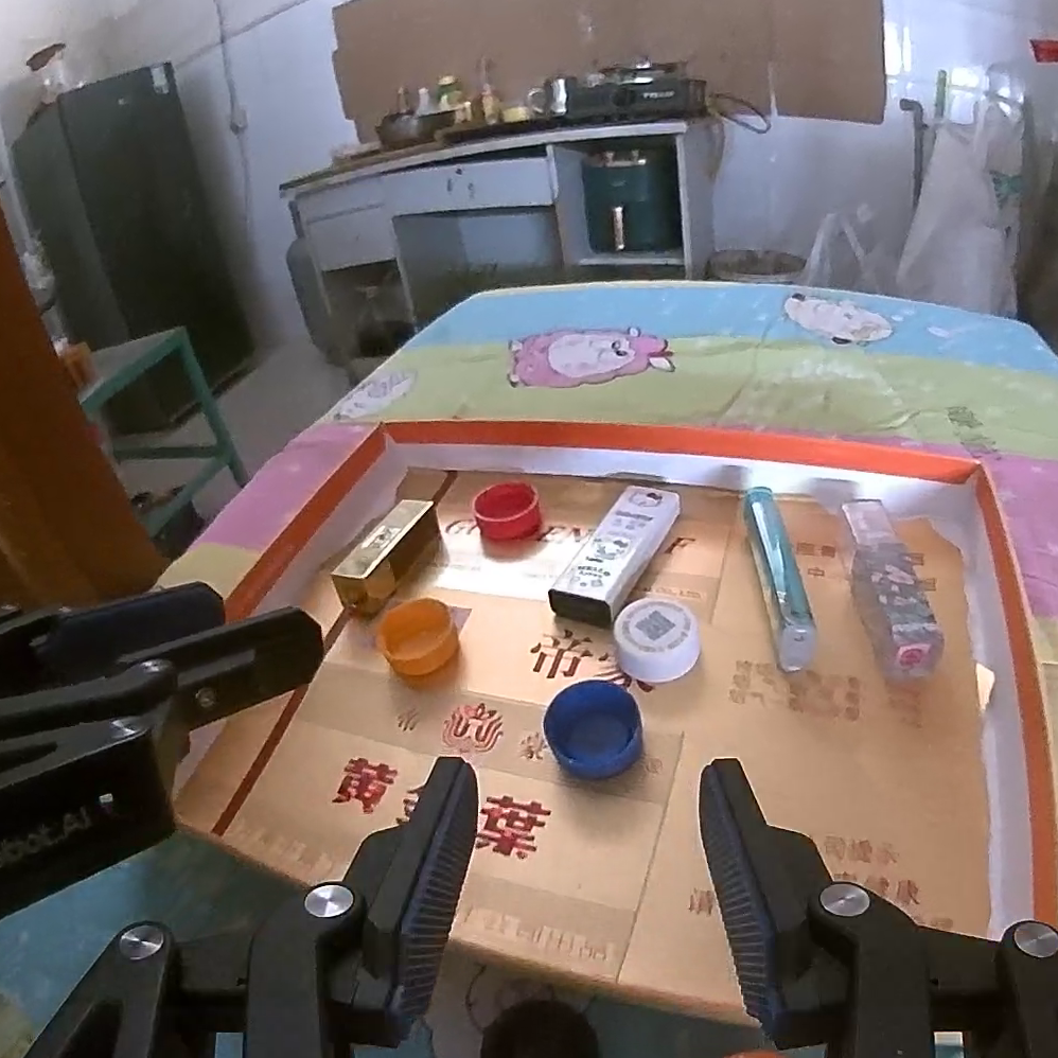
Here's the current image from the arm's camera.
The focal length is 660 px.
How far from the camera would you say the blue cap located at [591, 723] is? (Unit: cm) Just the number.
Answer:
20.9
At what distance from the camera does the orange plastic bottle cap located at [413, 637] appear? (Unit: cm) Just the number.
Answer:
24.4
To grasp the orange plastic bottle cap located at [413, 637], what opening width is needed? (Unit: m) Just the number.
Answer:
0.030
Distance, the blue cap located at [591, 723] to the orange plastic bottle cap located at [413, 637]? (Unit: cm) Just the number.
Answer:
8.1
